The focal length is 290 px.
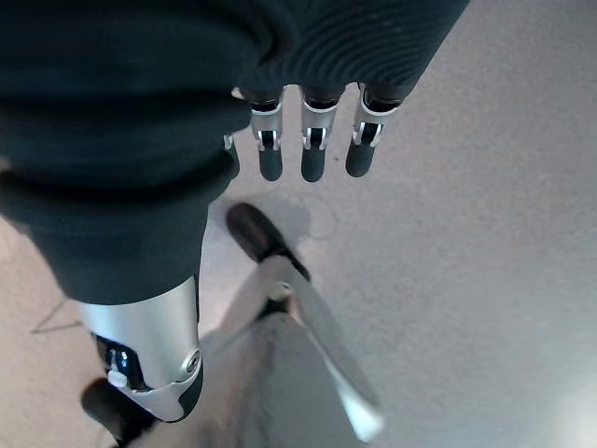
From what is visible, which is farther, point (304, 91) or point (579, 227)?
point (579, 227)

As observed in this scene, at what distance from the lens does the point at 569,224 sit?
20.63 inches

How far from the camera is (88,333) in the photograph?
54.5 centimetres

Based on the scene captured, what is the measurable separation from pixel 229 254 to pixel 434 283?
0.373 metres

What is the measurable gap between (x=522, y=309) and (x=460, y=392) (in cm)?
18.4

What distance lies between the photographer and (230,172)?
3.05 inches

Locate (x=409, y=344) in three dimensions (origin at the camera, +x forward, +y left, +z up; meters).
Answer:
(0.525, -0.222, -0.191)

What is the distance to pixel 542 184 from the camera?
20.74 inches

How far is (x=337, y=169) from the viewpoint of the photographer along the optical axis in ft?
1.772

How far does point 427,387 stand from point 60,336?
670mm

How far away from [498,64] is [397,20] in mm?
649

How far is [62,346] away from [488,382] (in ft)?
2.529

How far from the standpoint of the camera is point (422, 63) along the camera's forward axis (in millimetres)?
86

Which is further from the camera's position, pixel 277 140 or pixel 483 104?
pixel 483 104

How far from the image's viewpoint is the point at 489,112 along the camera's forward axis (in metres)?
0.532

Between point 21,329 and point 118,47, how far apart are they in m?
0.706

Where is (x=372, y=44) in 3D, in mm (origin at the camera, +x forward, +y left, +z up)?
(74, -22, 48)

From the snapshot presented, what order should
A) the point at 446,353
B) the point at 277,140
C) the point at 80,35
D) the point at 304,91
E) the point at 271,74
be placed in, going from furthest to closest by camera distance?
1. the point at 446,353
2. the point at 277,140
3. the point at 304,91
4. the point at 271,74
5. the point at 80,35

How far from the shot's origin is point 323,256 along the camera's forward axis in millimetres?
535

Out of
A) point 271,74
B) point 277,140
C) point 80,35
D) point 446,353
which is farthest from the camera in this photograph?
point 446,353

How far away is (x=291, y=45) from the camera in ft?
0.228

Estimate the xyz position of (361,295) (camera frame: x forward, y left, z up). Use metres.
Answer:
(0.530, -0.139, -0.105)

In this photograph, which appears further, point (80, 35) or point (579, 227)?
point (579, 227)
